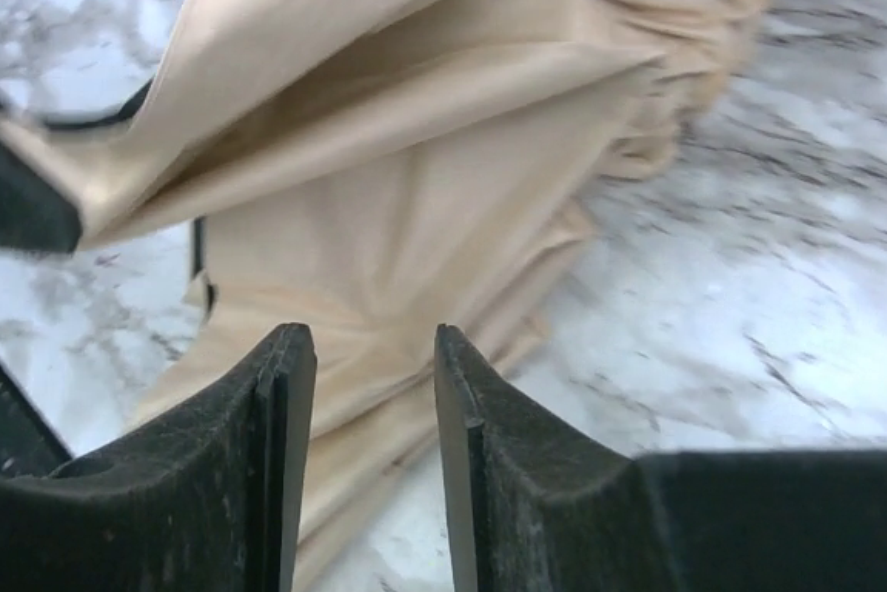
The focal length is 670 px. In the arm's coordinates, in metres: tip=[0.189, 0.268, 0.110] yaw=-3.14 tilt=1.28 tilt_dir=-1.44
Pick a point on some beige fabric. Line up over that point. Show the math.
Beige fabric: at (384, 190)
Spot straight below the gripper: (494, 406)
Offset right in the picture ≈ -0.012 m
Offset up in the picture ≈ 0.054 m
Picture right, in the arm's axes = (cos(yaw), sin(yaw)) = (cos(-3.14), sin(-3.14)) = (-1.000, -0.002)
Picture up, in the arm's axes = (-sin(yaw), cos(yaw)) = (0.002, -1.000)
Move = offset right × picture right + offset up × picture up = -0.012 × (-1.000, -0.002) + 0.054 × (0.002, -1.000) = (0.012, -0.054) m
New position = tip + move = (0.189, 0.268) + (0.012, -0.054) = (0.201, 0.214) m
Length of the move = √(0.012² + (-0.054)²) = 0.055 m
Lined up before the move (within 0.02 m)? 0.055 ≥ 0.02, so no
